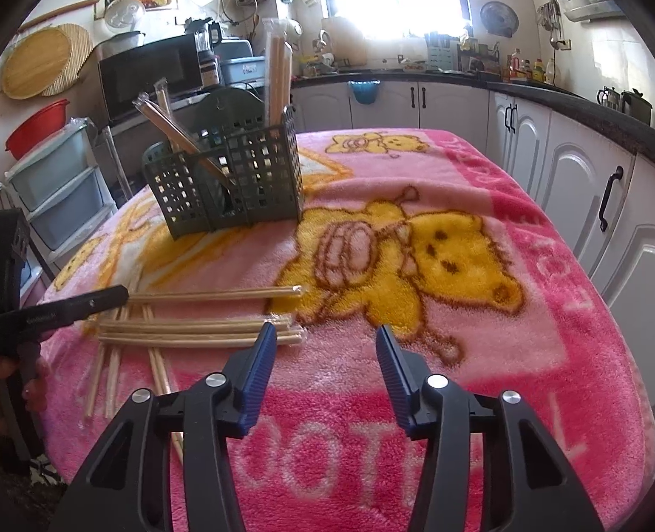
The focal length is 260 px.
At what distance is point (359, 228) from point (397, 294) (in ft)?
0.299

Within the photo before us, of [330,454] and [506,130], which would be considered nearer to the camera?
[330,454]

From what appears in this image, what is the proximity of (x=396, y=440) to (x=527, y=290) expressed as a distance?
0.503ft

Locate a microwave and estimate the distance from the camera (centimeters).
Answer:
(150, 76), 57.5 centimeters

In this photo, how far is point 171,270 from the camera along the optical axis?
0.796 ft

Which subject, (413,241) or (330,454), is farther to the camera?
(413,241)

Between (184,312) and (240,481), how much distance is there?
0.144 m

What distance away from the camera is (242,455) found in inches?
4.21

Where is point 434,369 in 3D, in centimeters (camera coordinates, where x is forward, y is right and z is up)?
(13.5, 6.2, -6.1)

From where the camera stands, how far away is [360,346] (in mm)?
156

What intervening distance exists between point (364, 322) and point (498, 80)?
185.1 centimetres

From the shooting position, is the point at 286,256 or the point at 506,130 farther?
the point at 506,130

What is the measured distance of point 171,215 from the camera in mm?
273

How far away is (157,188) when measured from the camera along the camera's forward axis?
0.812 feet

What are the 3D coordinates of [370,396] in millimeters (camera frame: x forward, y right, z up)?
(129, 24, -71)

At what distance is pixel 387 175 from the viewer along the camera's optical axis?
348 millimetres

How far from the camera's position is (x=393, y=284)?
192mm

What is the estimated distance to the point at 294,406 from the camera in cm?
12.9
